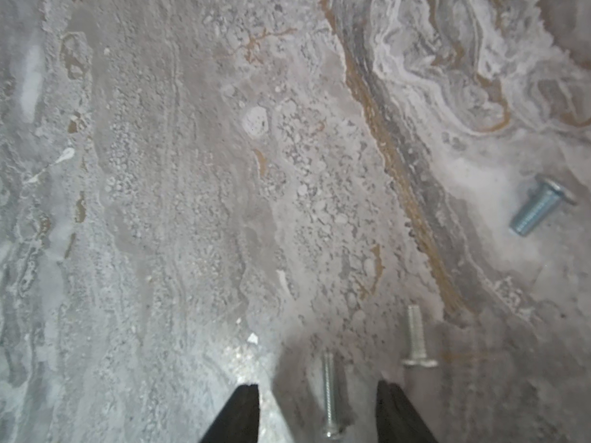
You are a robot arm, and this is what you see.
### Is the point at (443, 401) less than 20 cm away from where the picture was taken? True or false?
true

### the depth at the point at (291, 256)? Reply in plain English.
In this image, the depth of the point at (291, 256) is roughly 10.9 cm.

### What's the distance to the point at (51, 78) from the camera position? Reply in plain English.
The camera sees the point at (51, 78) at a depth of 15.1 cm.

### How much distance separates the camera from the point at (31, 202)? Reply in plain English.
In this image, the depth of the point at (31, 202) is roughly 14.9 cm.

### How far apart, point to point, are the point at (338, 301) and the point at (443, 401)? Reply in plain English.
distance from the point at (338, 301) to the point at (443, 401) is roughly 4.0 cm

